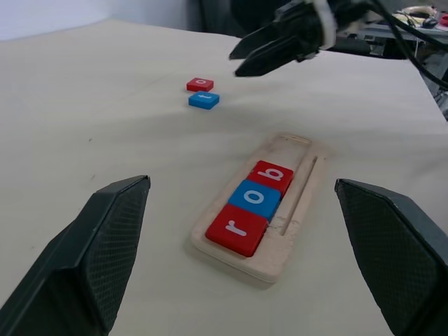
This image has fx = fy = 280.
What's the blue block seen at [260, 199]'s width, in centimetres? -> 3.1 cm
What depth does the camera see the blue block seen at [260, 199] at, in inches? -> 7.5 in
